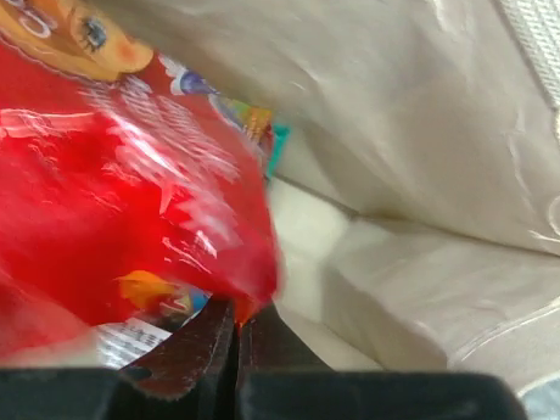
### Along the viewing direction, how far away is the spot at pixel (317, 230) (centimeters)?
41.2 cm.

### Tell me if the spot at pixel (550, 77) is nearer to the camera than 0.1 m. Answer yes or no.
No.

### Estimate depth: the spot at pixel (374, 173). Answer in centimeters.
29.0 cm.

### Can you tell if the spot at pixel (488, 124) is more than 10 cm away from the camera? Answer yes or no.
Yes.

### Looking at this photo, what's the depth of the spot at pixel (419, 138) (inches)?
8.9 in.

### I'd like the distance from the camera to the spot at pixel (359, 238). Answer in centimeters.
38.8 cm.

